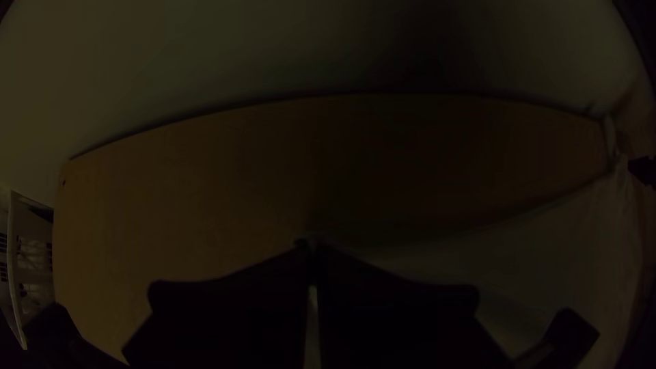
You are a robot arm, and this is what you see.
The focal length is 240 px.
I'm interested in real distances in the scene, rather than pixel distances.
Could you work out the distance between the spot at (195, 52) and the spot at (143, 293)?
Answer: About 16.4 centimetres.
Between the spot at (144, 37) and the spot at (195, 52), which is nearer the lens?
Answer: The spot at (144, 37).
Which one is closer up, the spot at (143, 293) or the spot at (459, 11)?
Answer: The spot at (459, 11).
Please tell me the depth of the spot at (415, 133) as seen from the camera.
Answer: About 13.3 centimetres.
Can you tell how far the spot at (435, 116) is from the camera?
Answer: About 13.6 centimetres.
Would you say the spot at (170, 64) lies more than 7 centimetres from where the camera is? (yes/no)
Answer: Yes.
